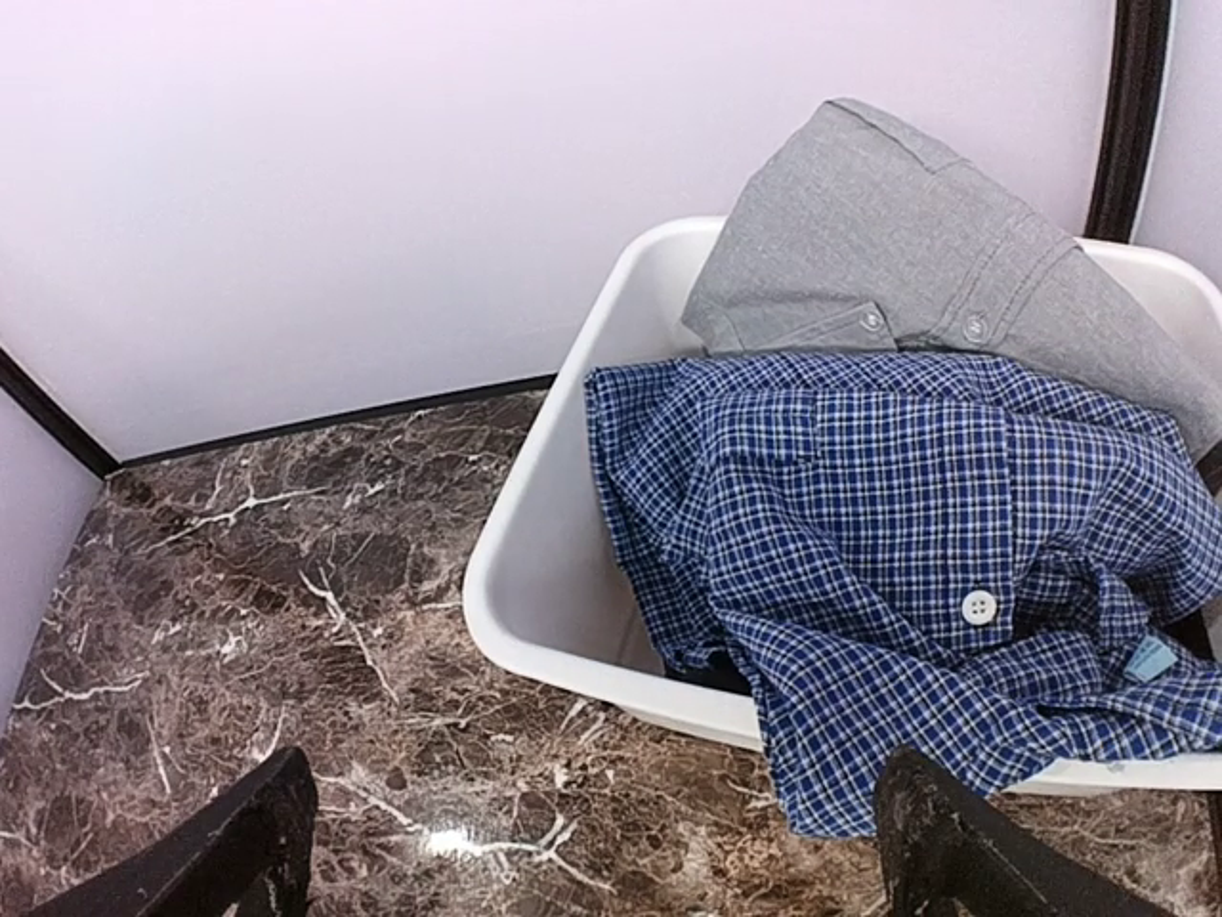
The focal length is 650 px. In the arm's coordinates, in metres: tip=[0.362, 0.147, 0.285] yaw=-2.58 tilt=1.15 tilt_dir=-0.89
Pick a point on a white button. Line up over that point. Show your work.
White button: at (978, 608)
Going straight down, the gripper lands at: (732, 873)
Error right in the image ≈ 0.107 m
Error up in the image ≈ 0.066 m
Image right, in the arm's axes = (cos(yaw), sin(yaw)) = (cos(-2.58), sin(-2.58)) = (-0.846, -0.533)
Image up, in the arm's axes = (-sin(yaw), cos(yaw)) = (0.533, -0.846)
Move = error right × image right + error up × image up = 0.107 × (-0.846, -0.533) + 0.066 × (0.533, -0.846) = (-0.055, -0.113) m
Goal = tip + move = (0.362, 0.147) + (-0.055, -0.113) = (0.307, 0.034) m
Distance to move = √((-0.055)² + (-0.113)²) = 0.126 m
Lined up to begin with (within 0.02 m)? 0.126 ≥ 0.02, so no
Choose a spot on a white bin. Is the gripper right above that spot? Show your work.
White bin: at (556, 575)
Going straight down, the gripper lands at: (732, 873)
Error right in the image ≈ -0.058 m
Error up in the image ≈ 0.126 m
Image right, in the arm's axes = (cos(yaw), sin(yaw)) = (cos(-2.58), sin(-2.58)) = (-0.846, -0.533)
Image up, in the arm's axes = (-sin(yaw), cos(yaw)) = (0.533, -0.846)
Move = error right × image right + error up × image up = -0.058 × (-0.846, -0.533) + 0.126 × (0.533, -0.846) = (0.116, -0.076) m
Goal = tip + move = (0.362, 0.147) + (0.116, -0.076) = (0.478, 0.071) m
Distance to move = √(0.116² + (-0.076)²) = 0.139 m
Lined up (within 0.02 m)? 0.139 ≥ 0.02, so no
